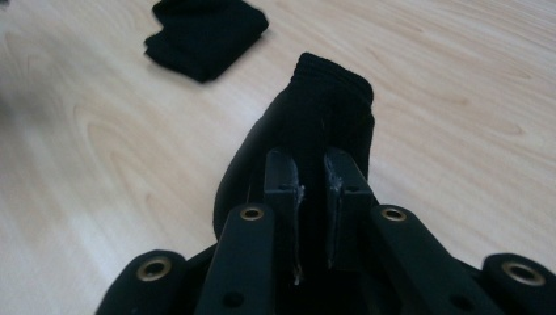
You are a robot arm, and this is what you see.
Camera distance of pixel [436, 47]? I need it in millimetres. I'd estimate 265 mm.
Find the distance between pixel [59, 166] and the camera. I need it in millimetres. Its depth is about 208 mm.
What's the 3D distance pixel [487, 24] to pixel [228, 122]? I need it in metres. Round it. Looks like 0.27 m.
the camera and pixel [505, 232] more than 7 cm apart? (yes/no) yes
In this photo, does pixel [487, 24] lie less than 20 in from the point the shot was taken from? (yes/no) yes
